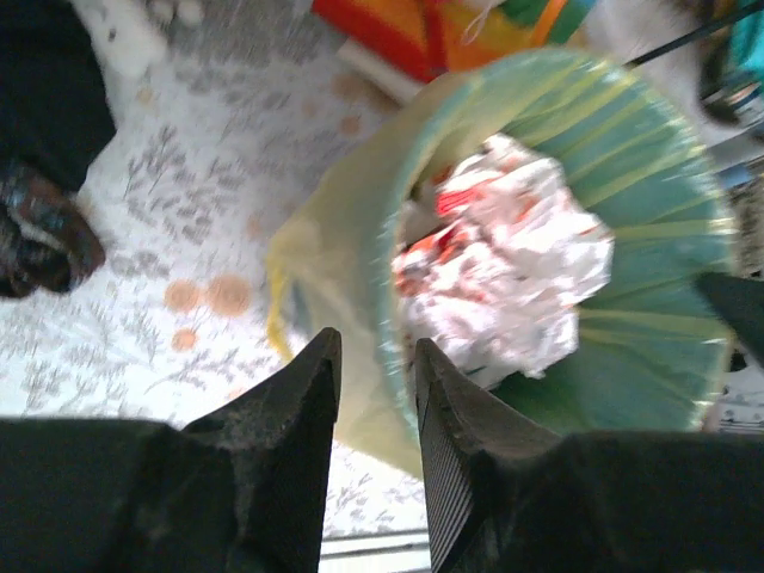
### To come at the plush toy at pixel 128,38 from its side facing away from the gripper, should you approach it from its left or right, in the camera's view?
left

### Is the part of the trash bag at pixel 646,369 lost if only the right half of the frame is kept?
no

